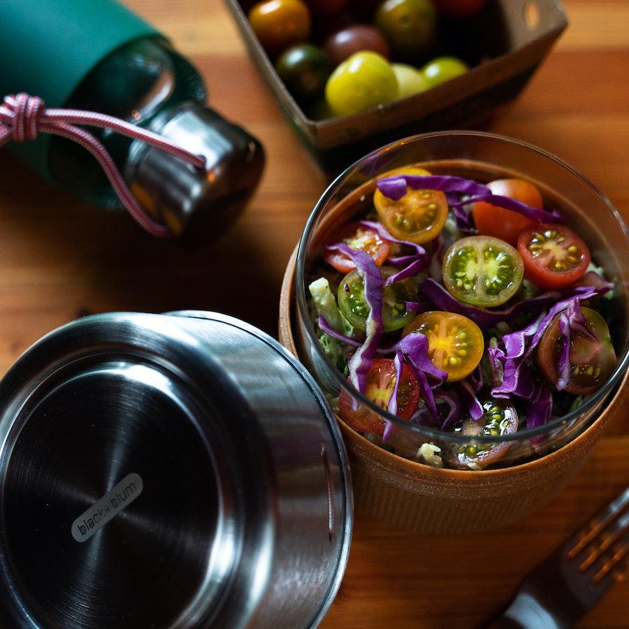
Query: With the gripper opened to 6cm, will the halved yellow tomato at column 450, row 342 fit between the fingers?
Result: Yes
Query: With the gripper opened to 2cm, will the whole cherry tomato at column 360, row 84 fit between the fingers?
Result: No
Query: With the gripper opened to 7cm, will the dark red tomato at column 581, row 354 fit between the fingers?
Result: Yes
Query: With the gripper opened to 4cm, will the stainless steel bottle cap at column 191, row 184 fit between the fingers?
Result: No
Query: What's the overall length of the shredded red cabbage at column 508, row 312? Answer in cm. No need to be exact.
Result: 7
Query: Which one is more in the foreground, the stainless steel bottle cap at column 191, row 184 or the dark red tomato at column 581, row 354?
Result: dark red tomato
